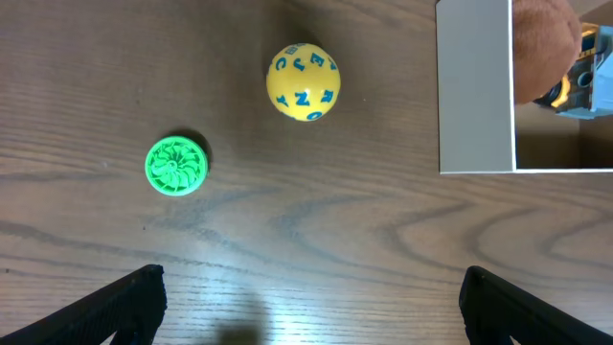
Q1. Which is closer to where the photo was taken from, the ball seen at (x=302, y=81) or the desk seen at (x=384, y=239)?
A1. the ball

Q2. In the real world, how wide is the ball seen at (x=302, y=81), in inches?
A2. 2.5 in

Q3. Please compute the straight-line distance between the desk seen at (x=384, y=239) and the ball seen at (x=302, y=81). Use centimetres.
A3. 18.2 cm

